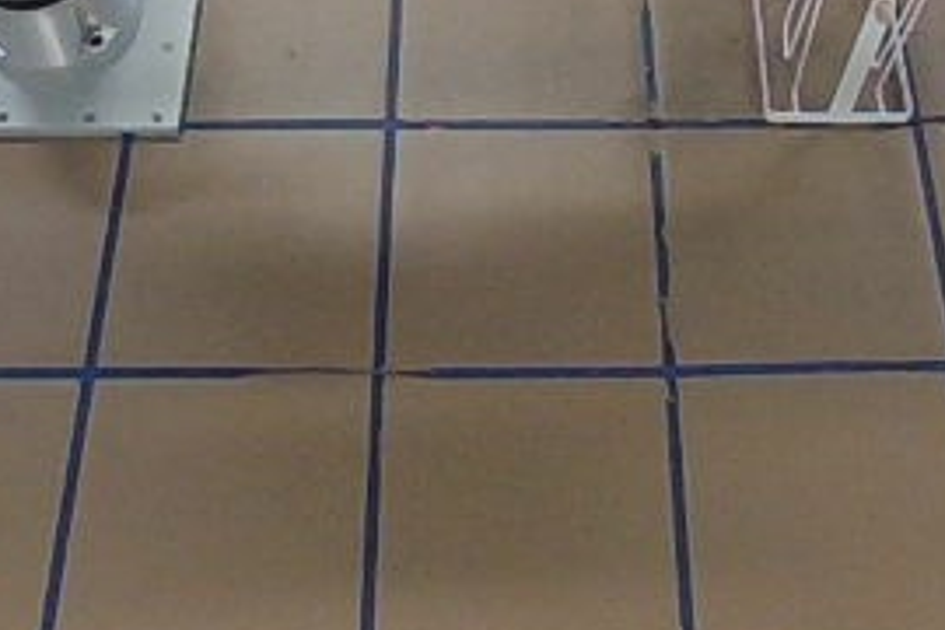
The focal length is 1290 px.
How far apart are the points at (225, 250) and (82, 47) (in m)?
0.238
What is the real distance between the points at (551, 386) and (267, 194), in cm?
30.9
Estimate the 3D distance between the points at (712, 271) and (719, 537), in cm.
22.7
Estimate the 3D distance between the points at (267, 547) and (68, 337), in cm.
25.4
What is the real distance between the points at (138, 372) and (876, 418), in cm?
60.3
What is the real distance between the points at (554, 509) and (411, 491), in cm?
11.3
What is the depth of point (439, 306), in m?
1.092
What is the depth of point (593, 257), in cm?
111.4
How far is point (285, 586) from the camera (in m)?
0.979
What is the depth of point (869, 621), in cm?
96.2
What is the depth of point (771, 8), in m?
1.237
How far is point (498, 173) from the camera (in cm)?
115.6
